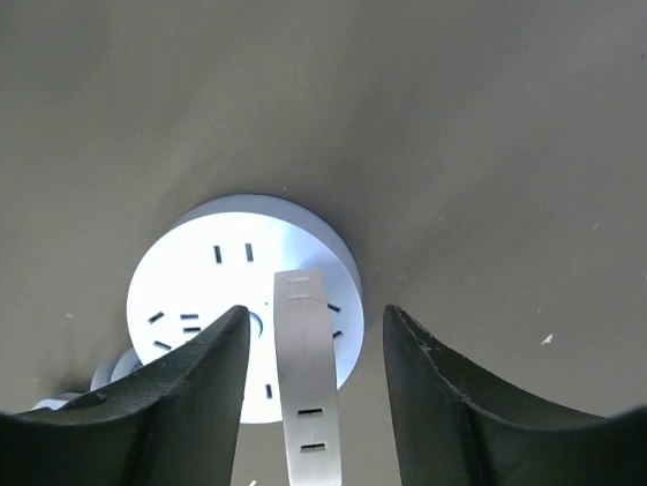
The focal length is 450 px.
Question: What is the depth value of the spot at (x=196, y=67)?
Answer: 182 mm

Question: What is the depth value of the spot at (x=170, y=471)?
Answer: 68 mm

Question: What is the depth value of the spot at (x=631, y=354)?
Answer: 217 mm

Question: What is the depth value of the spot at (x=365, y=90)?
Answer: 181 mm

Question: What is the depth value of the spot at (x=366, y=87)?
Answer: 180 mm

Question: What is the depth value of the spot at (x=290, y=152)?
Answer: 192 mm

